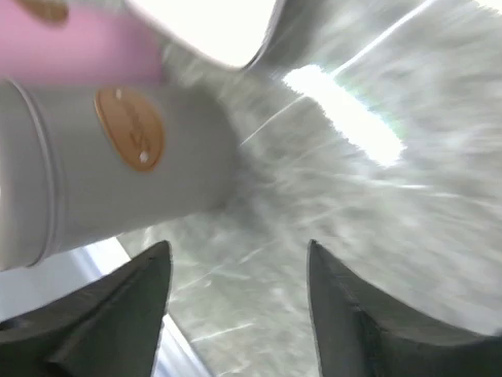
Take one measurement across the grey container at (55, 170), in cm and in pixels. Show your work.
Real size ≈ 8.8 cm
Edges: (61, 88), (108, 236)
Size in pixels = √((108 − 61)² + (236 − 88)²) = 155 px
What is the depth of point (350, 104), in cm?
24.0
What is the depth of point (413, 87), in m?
0.215
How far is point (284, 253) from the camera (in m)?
0.296
